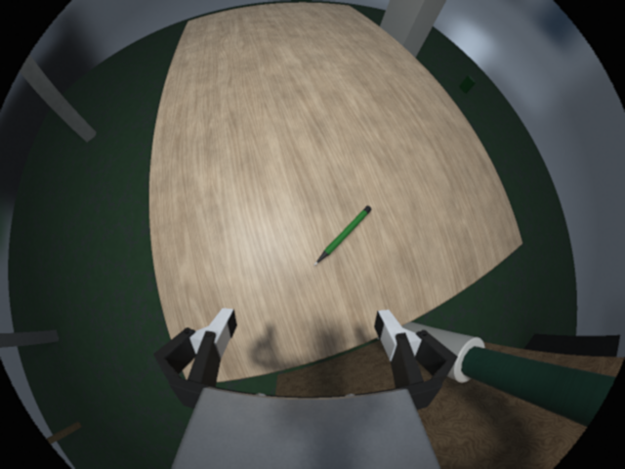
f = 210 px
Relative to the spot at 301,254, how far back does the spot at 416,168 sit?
Relative to the camera, the spot at 416,168 is deeper than the spot at 301,254 by 59 mm.
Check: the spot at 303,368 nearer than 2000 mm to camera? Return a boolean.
True
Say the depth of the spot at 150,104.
Along the camera's viewing axis, the spot at 150,104 is 1215 mm out.
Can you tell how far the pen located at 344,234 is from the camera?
The estimated depth of the pen located at 344,234 from the camera is 289 mm.
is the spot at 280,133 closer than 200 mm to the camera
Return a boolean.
False
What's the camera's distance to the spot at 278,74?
Seen from the camera, the spot at 278,74 lies at a depth of 370 mm.
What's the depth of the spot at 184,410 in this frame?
The spot at 184,410 has a depth from the camera of 769 mm.
